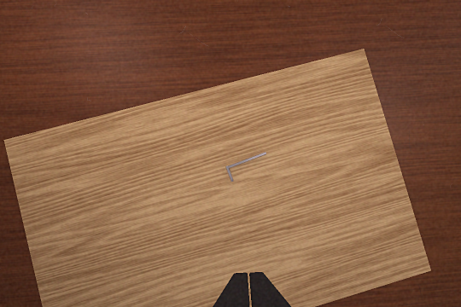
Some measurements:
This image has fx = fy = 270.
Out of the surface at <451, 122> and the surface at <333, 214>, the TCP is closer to the surface at <333, 214>.
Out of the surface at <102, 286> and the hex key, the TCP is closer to the hex key.
